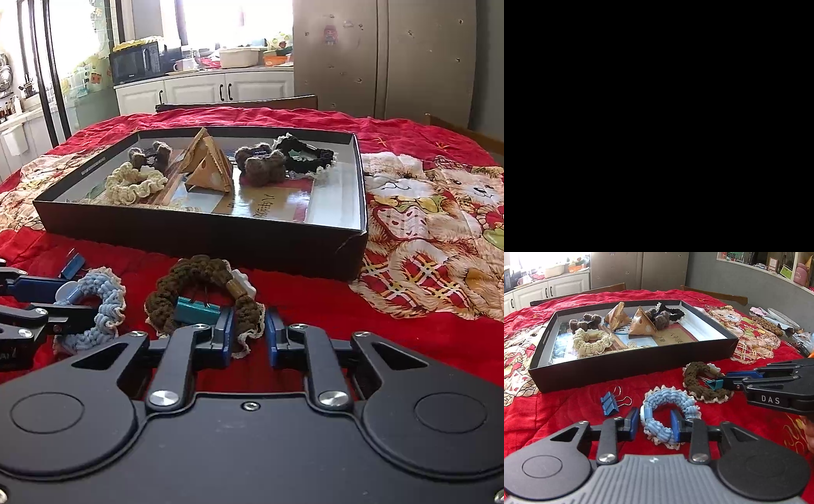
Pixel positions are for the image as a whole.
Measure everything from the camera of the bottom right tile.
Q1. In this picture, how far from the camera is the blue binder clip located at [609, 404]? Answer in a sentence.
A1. Looking through the camera, the blue binder clip located at [609, 404] is about 17.0 cm away.

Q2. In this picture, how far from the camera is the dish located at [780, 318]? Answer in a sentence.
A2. Looking through the camera, the dish located at [780, 318] is about 56.8 cm away.

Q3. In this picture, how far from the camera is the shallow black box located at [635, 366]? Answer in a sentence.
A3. Looking through the camera, the shallow black box located at [635, 366] is about 19.9 cm away.

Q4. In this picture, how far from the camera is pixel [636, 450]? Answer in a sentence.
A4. Looking through the camera, pixel [636, 450] is about 13.8 cm away.

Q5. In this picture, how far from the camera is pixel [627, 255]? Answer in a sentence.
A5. Looking through the camera, pixel [627, 255] is about 103.5 cm away.

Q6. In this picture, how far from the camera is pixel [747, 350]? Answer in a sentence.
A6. Looking through the camera, pixel [747, 350] is about 29.9 cm away.

